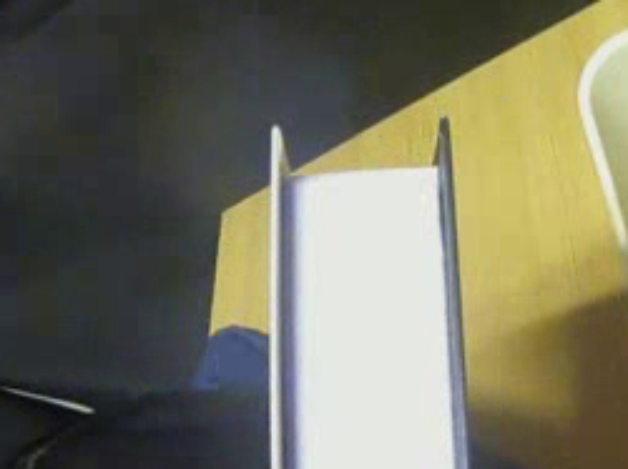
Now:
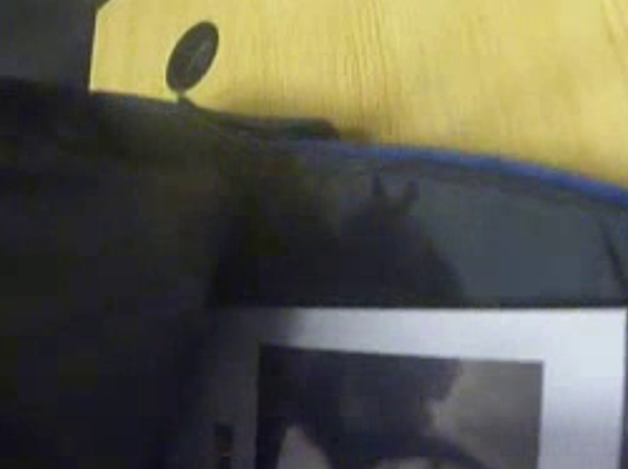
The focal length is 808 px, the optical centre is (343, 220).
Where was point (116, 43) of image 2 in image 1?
[242, 237]
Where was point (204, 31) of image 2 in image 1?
hidden
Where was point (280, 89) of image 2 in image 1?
hidden
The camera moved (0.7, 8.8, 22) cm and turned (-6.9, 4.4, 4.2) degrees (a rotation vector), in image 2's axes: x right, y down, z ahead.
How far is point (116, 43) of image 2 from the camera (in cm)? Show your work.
In image 1: (242, 237)
Lens distortion: too large to triangulate
Depth ≈ 60.4 cm
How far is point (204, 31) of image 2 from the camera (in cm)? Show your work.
In image 1: hidden, so can't triangulate
Depth ≈ 51.7 cm
